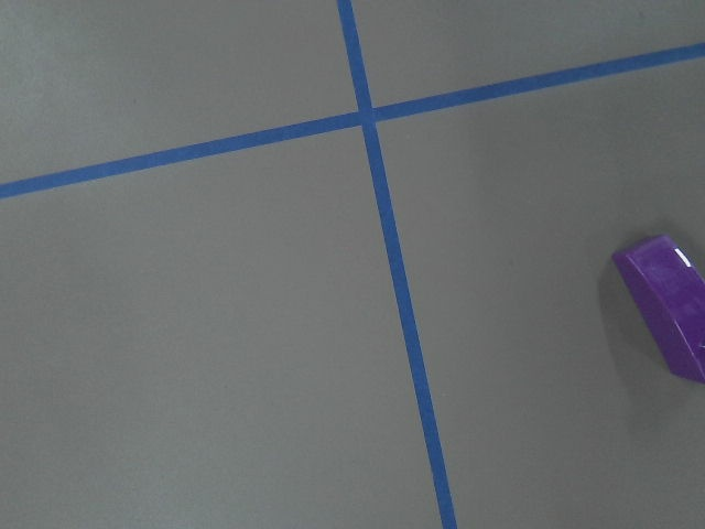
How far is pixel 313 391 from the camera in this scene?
0.363 m

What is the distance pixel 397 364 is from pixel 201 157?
0.203 metres

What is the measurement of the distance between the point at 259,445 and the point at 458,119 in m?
0.271

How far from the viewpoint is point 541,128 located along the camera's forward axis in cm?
36.4

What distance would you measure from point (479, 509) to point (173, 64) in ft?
1.261

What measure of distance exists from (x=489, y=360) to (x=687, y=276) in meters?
0.139

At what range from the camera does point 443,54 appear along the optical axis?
14.36 inches

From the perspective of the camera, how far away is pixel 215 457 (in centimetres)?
36.3

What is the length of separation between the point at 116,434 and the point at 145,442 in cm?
2.2

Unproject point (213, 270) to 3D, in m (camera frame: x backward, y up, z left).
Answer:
(-0.365, -0.002, 0.099)

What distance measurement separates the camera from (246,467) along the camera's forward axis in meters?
0.363

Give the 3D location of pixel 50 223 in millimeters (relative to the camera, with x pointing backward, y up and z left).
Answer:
(-366, 32, 217)

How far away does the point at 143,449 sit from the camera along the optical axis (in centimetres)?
36.4

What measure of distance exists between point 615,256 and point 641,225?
0.031 m

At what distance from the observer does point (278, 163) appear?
0.365 m

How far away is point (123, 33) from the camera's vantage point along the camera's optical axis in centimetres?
36.7

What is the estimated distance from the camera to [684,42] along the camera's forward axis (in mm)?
364

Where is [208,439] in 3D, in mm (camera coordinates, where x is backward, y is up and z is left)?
(-364, -122, 102)
